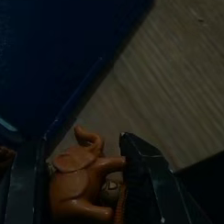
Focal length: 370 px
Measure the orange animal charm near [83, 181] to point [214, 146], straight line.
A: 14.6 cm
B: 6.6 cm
B
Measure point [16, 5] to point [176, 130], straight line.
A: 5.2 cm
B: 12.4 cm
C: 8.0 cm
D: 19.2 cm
C
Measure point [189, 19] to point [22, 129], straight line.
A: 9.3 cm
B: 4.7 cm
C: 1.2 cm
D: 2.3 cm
A
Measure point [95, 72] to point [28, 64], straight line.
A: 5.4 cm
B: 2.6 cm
B
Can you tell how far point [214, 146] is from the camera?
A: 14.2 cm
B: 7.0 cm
A
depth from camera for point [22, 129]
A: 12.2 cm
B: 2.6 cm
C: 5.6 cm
A
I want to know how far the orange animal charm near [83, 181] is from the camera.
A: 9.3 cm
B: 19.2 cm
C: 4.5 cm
A
